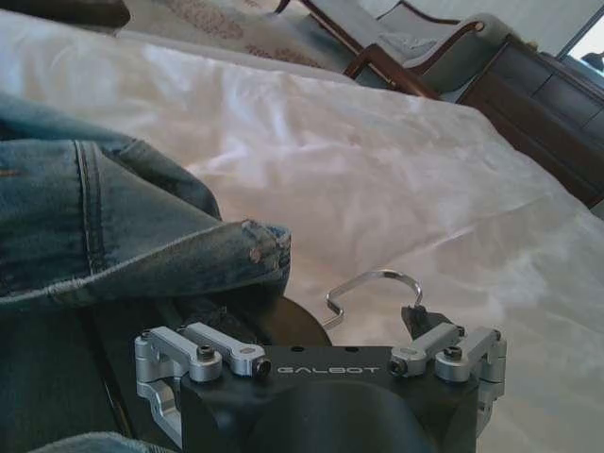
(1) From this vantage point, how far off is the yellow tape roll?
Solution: I don't see a yellow tape roll.
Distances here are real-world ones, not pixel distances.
(2) I'm wondering how far the spot at pixel (404,255) is from the spot at pixel (118,226).
Solution: Roughly 0.351 meters.
(3) So how far away from us is the spot at pixel (522,61) in this picture?
Solution: Roughly 2.392 meters.
